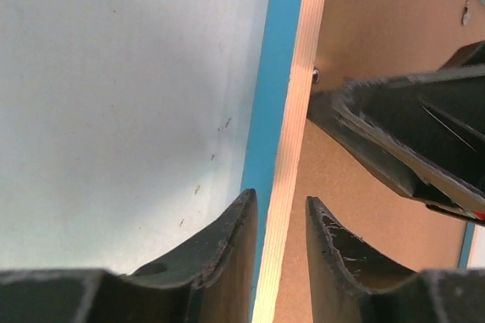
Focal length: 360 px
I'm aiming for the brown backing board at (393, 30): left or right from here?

Right

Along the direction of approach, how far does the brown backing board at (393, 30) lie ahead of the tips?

127 millimetres

